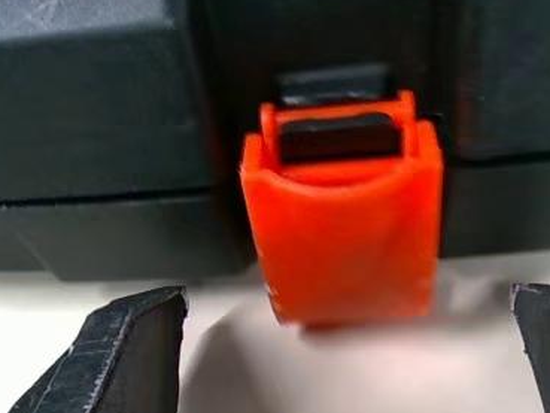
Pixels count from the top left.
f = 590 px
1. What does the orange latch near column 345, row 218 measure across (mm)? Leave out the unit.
29
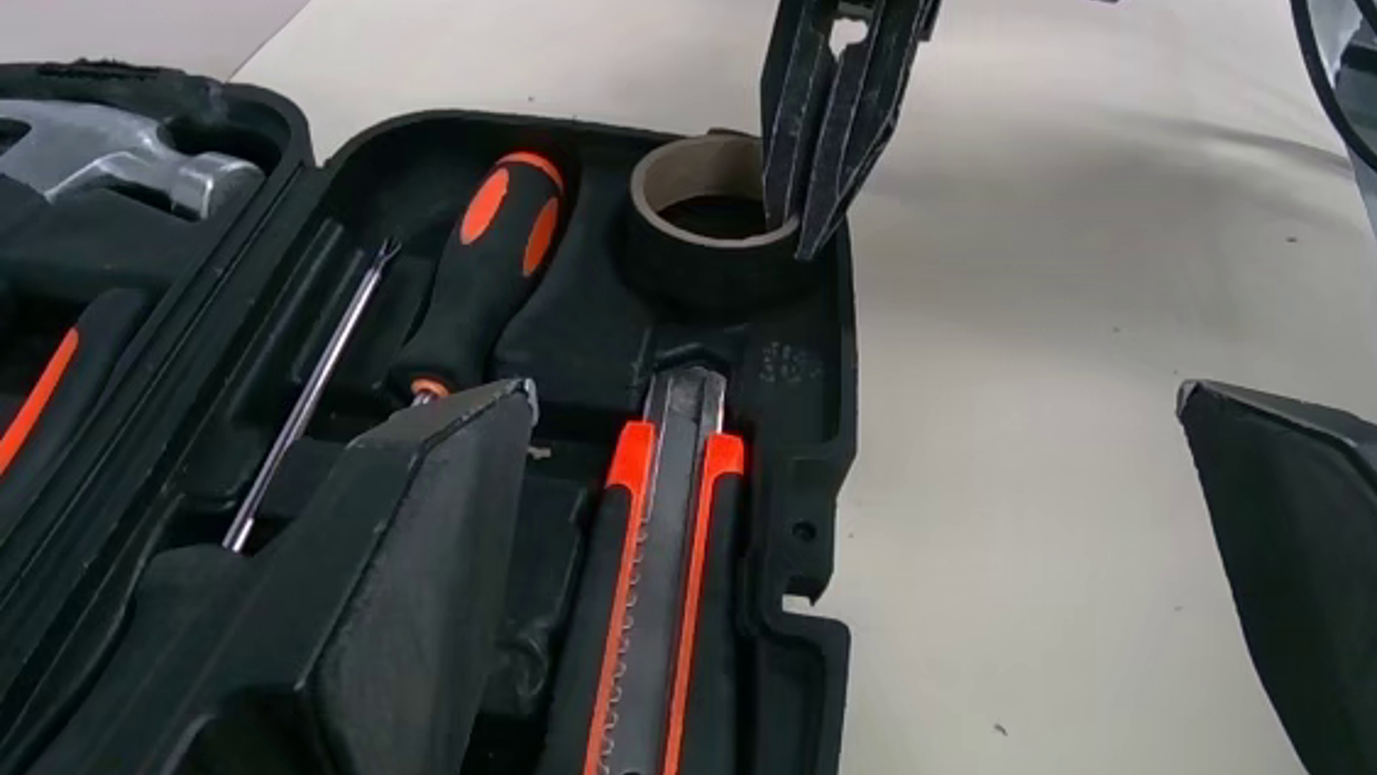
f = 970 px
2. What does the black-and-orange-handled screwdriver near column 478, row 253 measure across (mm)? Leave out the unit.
23
